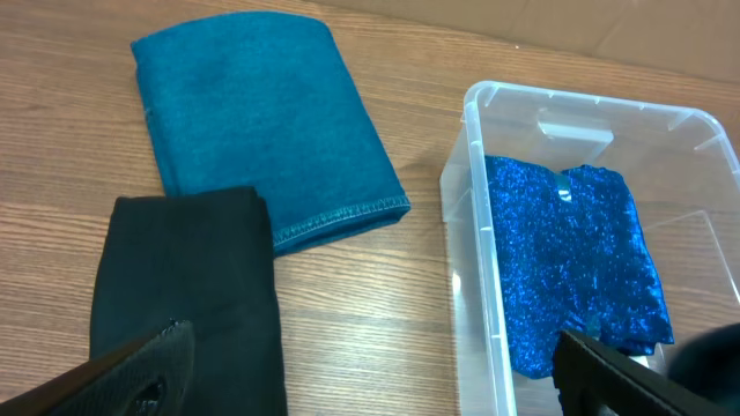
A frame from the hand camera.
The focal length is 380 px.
Compared with the jaws, is the black garment at (186,261) on the left or the right? -> Left for the black garment at (186,261).
In order to align with the blue cloth at (258,120), should the arm translate left or right? -> I'd say left.
I'm aiming for the container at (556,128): left or right from here? -> Going by the photo, right.
The blue cloth at (258,120): how far in front of the fingers, along the direction the hand points? Use millimetres. -> I'd say 322 millimetres.
how far till the fingertips are even with the container
Use millimetres. -> It's 321 millimetres.
gripper pushed 90 millimetres where it points... still short of the black garment at (186,261)? -> Yep.
